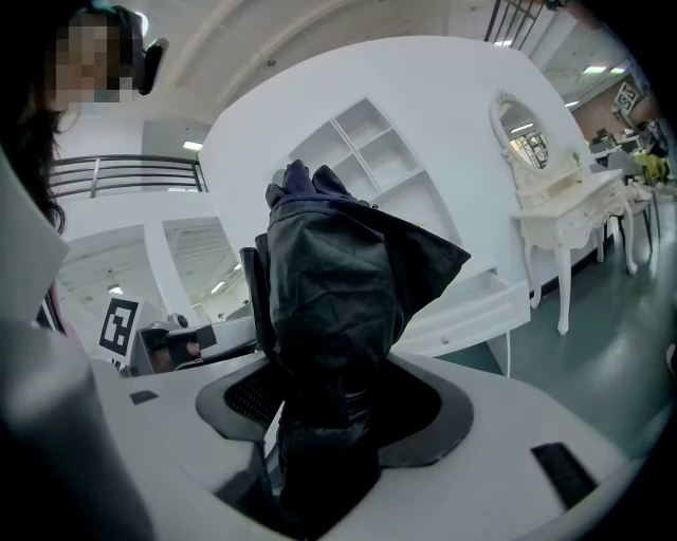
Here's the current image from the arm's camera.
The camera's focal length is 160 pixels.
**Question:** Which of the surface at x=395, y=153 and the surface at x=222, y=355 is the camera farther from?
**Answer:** surface at x=395, y=153

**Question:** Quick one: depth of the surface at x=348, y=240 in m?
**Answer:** 0.078

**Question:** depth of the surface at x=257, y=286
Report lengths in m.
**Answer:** 0.084

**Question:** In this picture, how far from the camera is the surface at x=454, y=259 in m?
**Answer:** 0.083

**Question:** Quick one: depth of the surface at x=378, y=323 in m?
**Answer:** 0.076

